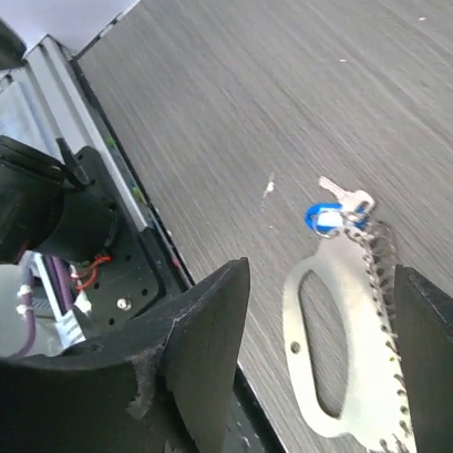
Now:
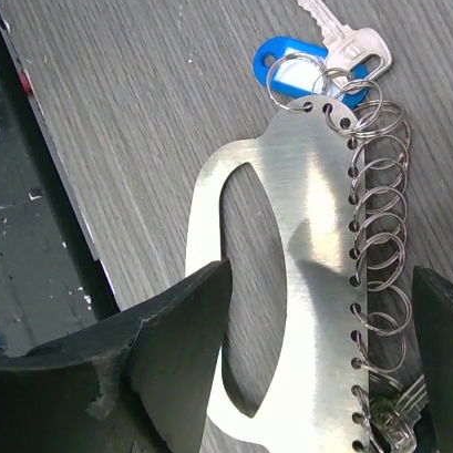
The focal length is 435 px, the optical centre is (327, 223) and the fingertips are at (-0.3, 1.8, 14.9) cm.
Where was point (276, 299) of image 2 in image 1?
[340, 345]
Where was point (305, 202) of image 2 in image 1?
[344, 280]
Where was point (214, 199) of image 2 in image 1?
[295, 295]
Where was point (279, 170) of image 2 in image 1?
[328, 268]
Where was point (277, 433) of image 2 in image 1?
[355, 423]
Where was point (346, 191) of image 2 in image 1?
[364, 268]
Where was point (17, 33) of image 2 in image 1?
[174, 235]
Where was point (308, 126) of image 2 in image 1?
[338, 242]
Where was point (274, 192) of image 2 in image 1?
[327, 280]
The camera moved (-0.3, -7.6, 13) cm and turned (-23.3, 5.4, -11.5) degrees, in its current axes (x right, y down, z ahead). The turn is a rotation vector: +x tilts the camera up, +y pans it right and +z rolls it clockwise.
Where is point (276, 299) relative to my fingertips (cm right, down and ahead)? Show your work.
Match in image 1: (340, 345)
Lens distortion: small
With the camera's turn undone = (340, 345) rotated by (23.3, -5.4, 11.5) degrees = (293, 162)
Disparity in y = 162 - 299 = -137 px
Pixels from centre = 162 - 223 = -61 px
Depth = (focal length * move down - pixels from centre * move ahead) / disparity = (435 * (-7.6) - (-61) * 13) / (-137) = (-3306 - (-793)) / (-137) = -2513 / (-137) = 18.3 cm
Right of the camera = (x - centre x) * depth / focal length = (276 - 327) * 18.3 / 435 = -2.1 cm
Down from the camera = (y - centre y) * depth / focal length = (299 - 223) * 18.3 / 435 = 3.2 cm
Offset = (right, down, depth) - fingertips = (-2.1, 3.2, 18.3) - (-0.3, 1.8, 14.9) = (-1.8, 1.4, 3.4) cm
Is that point where the fingertips would close? no
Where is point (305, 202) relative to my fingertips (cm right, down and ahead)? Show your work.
Match in image 1: (344, 280)
Lens distortion: small
With the camera's turn undone = (344, 280) rotated by (23.3, -5.4, 11.5) degrees = (309, 99)
Disparity in y = 99 - 202 = -103 px
Pixels from centre = 99 - 223 = -124 px
Depth = (focal length * move down - pixels from centre * move ahead) / disparity = (435 * (-7.6) - (-124) * 13) / (-103) = (-3306 - (-1612)) / (-103) = -1694 / (-103) = 16.4 cm
Right of the camera = (x - centre x) * depth / focal length = (305 - 327) * 16.4 / 435 = -0.8 cm
Down from the camera = (y - centre y) * depth / focal length = (202 - 223) * 16.4 / 435 = -0.8 cm
Offset = (right, down, depth) - fingertips = (-0.8, -0.8, 16.4) - (-0.3, 1.8, 14.9) = (-0.5, -2.6, 1.5) cm
Is that point where the fingertips would close? no
